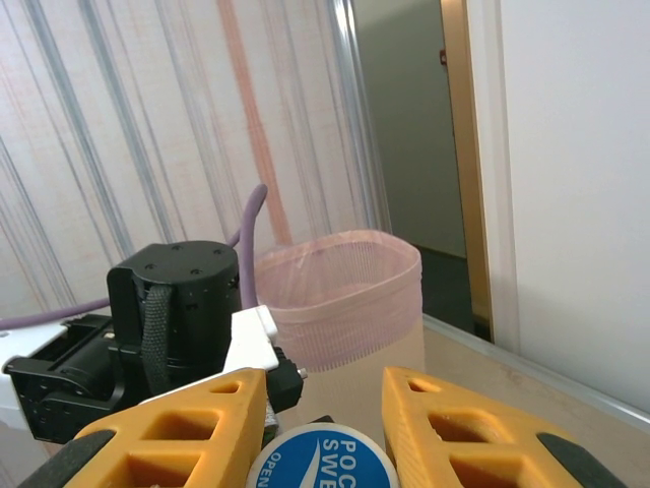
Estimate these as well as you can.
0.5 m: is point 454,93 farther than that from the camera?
Yep.
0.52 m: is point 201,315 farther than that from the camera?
Nope.
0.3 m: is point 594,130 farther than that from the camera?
Yep.
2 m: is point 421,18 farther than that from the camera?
Yep.
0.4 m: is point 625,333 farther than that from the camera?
Yep.
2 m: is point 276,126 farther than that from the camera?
Nope.
